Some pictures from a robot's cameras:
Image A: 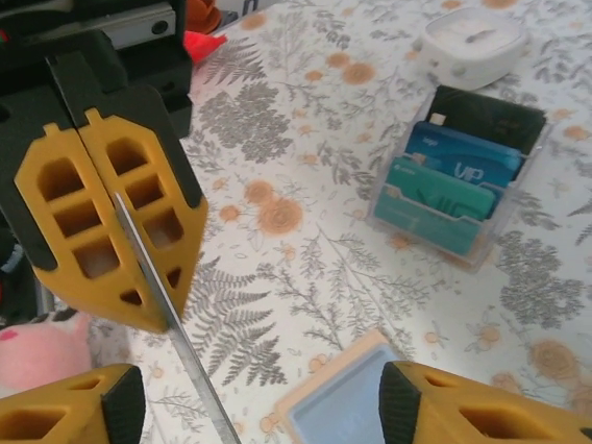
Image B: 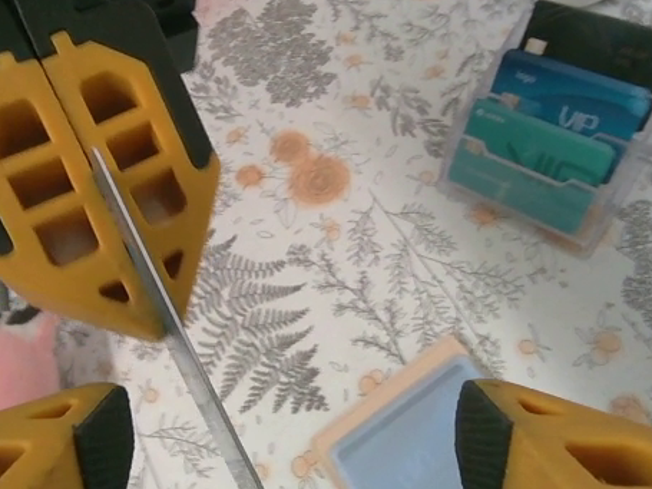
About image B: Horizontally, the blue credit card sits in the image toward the right.
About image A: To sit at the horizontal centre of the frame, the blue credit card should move left.
